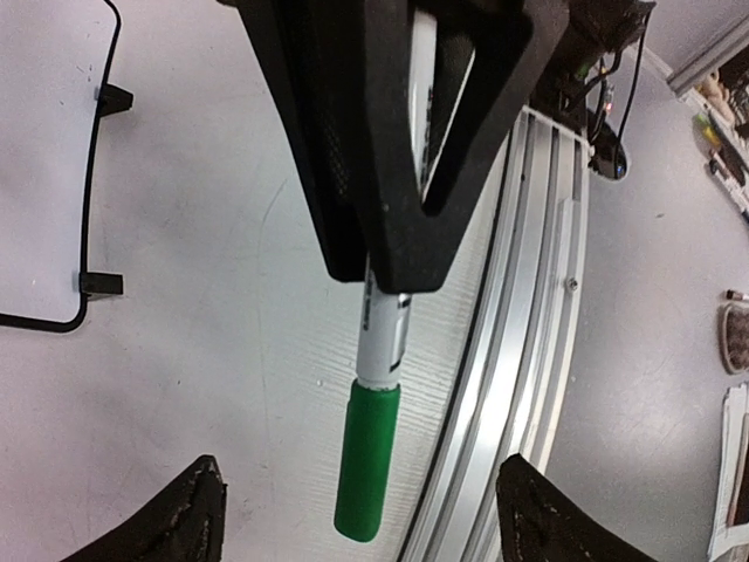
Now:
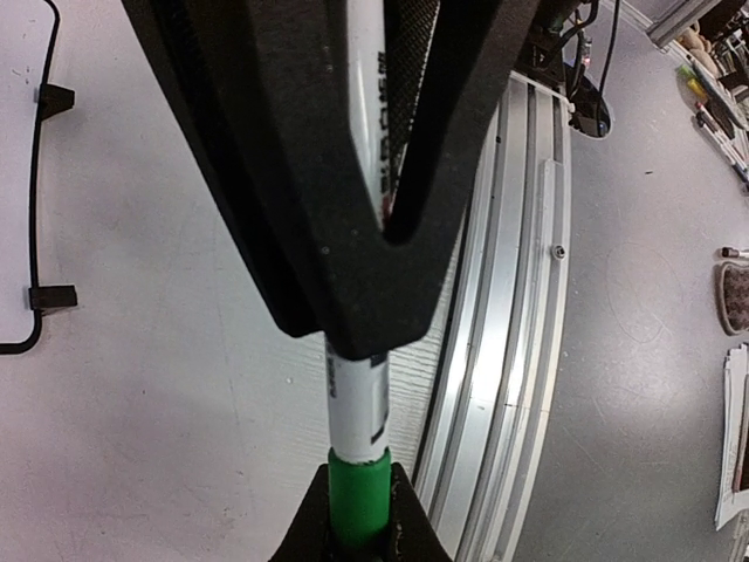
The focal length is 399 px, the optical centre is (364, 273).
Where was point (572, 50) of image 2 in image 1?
[595, 97]
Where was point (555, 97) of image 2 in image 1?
[577, 141]
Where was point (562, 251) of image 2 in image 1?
[575, 283]
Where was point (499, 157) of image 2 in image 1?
[522, 193]
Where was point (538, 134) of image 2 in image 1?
[560, 174]
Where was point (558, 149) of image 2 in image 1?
[577, 188]
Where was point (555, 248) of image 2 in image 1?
[569, 281]
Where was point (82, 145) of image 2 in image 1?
[137, 146]
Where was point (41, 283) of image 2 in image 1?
[90, 270]
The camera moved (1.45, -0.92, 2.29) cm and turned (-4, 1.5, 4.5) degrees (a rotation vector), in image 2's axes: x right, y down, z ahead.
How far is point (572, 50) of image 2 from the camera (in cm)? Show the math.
Match in image 1: (595, 97)
Lens distortion: too large to triangulate
Depth ≈ 35.7 cm
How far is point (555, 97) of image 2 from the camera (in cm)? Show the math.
Match in image 1: (577, 141)
Lens distortion: too large to triangulate
Depth ≈ 33.3 cm
